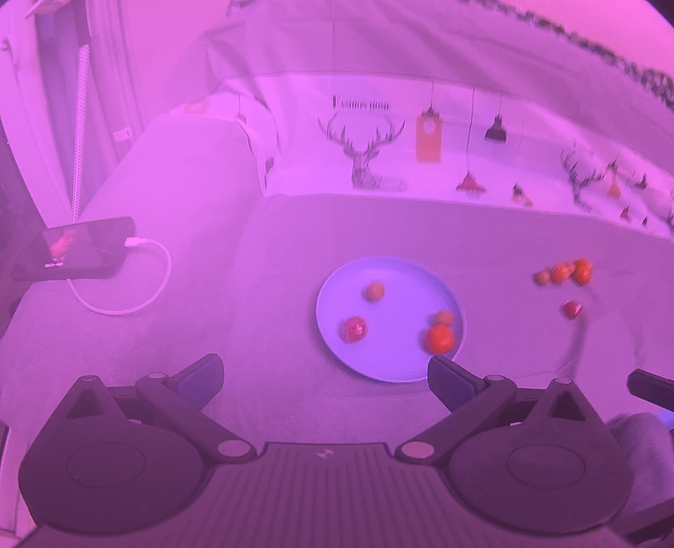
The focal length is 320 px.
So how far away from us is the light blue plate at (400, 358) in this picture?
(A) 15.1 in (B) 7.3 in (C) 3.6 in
(A) 15.1 in
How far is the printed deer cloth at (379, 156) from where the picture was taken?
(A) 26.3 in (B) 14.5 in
(A) 26.3 in
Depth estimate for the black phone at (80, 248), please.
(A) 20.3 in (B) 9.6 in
(B) 9.6 in
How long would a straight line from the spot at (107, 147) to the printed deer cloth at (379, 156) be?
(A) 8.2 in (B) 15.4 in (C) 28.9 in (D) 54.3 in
(C) 28.9 in
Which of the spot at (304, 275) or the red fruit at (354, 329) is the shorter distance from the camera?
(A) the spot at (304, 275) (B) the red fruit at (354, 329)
(B) the red fruit at (354, 329)
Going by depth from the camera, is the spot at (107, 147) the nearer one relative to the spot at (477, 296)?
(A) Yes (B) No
(B) No
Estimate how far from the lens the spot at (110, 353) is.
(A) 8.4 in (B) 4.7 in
(A) 8.4 in
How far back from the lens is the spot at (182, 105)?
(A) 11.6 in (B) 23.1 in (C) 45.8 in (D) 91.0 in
(B) 23.1 in
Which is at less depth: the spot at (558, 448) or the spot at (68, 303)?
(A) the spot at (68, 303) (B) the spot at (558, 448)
(B) the spot at (558, 448)
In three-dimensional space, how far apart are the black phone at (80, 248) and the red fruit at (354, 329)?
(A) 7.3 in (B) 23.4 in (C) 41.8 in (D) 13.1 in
(D) 13.1 in
